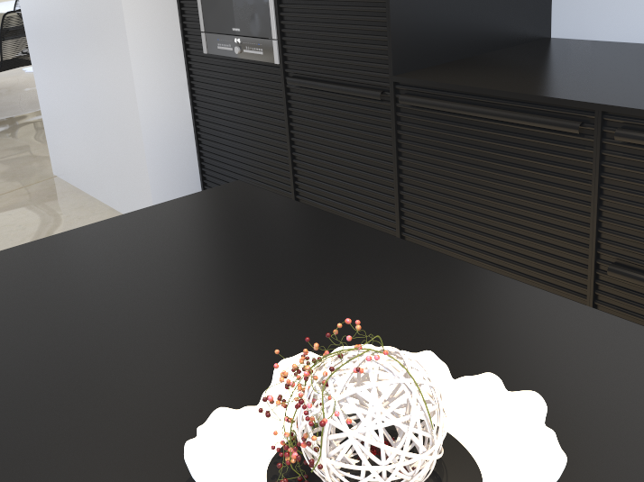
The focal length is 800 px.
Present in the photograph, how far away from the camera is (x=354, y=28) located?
2714 millimetres

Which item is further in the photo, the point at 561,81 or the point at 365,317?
the point at 561,81

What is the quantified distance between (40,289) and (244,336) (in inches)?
15.5

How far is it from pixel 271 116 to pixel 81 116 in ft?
4.83

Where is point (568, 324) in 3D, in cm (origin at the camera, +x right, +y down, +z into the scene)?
(31, 10, 103)

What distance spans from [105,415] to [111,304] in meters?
0.30

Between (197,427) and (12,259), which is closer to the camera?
(197,427)

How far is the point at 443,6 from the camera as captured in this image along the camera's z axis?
8.83 feet

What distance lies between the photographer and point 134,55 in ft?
11.6

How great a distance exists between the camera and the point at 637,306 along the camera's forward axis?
217cm

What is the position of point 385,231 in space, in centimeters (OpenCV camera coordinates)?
(23, -4, 292)

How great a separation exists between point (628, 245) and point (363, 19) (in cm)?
112

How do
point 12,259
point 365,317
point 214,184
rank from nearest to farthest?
point 365,317
point 12,259
point 214,184

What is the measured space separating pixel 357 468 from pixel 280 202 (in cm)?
90

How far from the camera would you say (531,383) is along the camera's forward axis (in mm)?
918

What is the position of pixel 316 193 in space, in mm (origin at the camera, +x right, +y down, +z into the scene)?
(-24, -191, 3195)

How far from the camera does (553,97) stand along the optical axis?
2.17 meters

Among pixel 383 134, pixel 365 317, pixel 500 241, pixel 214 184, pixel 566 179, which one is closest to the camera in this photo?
pixel 365 317

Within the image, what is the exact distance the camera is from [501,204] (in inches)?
96.0

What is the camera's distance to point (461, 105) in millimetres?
2425

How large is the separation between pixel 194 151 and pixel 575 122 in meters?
2.16

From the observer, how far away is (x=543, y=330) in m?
1.03

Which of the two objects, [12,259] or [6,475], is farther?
[12,259]
